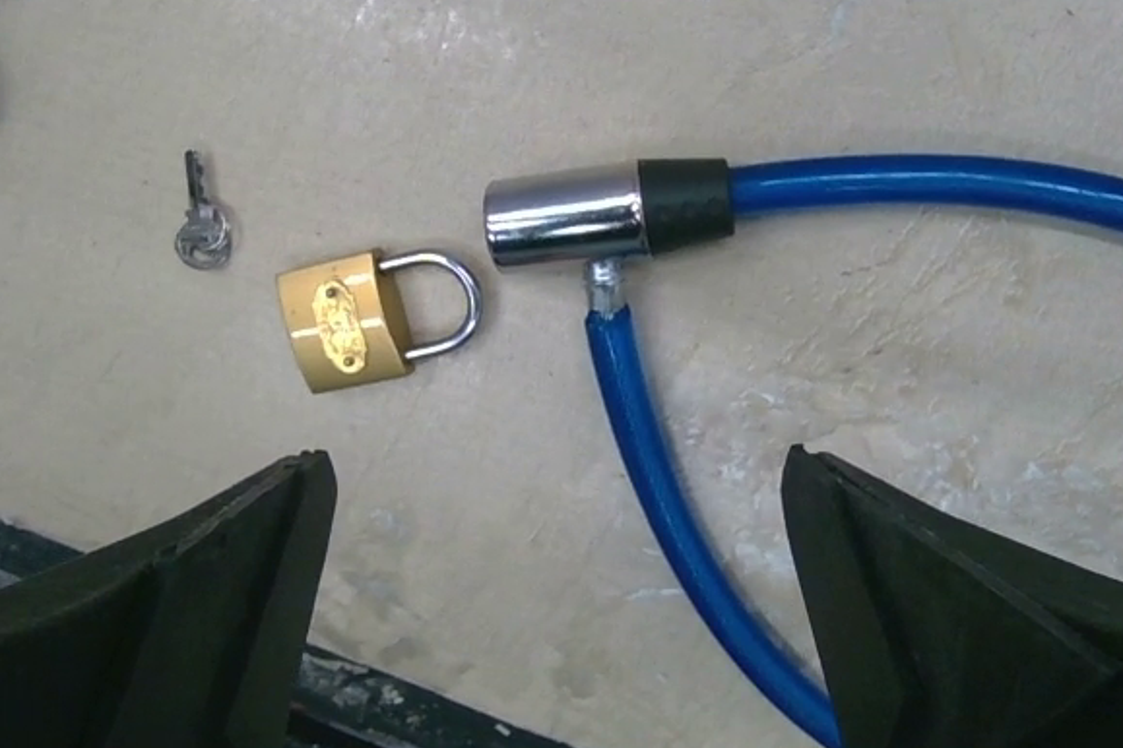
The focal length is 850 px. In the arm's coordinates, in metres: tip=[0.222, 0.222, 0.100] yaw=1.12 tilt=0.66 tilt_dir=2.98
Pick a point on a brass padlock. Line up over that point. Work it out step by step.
Brass padlock: pixel (340, 295)
Where the gripper would land: (624, 357)
Offset right in the image ≈ -0.080 m
Offset up in the image ≈ 0.014 m
Image right, in the arm's axes = (cos(yaw), sin(yaw)) = (cos(1.12), sin(1.12)) = (0.436, 0.900)
Image up, in the arm's axes = (-sin(yaw), cos(yaw)) = (-0.900, 0.436)
Move = offset right · image right + offset up · image up = -0.080 · (0.436, 0.900) + 0.014 · (-0.900, 0.436) = (-0.047, -0.066) m
Goal = tip + move = (0.222, 0.222) + (-0.047, -0.066) = (0.175, 0.156) m
Distance to move = √((-0.047)² + (-0.066)²) = 0.081 m
Lined up before the move (within 0.02 m)? 0.081 ≥ 0.02, so no
